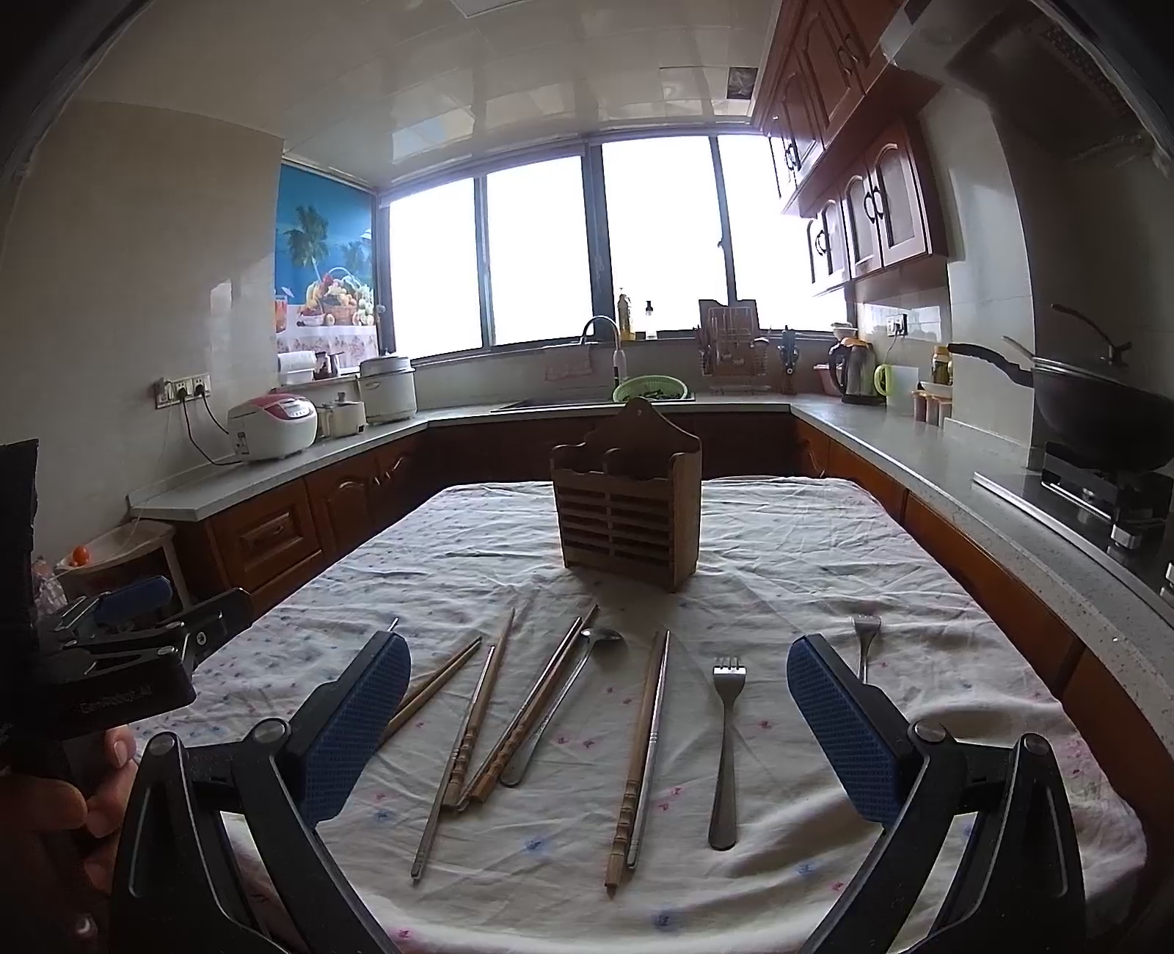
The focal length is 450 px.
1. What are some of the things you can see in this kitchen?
There are chopsticks, forks, a spoon, a slatted holder, a rice cooker, a wok and cabinets.
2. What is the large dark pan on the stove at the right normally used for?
It is normally used for frying or stir-frying food.
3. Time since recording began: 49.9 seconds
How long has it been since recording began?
49.9 seconds
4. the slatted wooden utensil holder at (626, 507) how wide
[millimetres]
about 159 mm
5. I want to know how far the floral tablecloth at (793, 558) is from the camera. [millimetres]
about 484 mm
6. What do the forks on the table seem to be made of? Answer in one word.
Metal
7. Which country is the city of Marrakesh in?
Marrakesh is in Morocco.
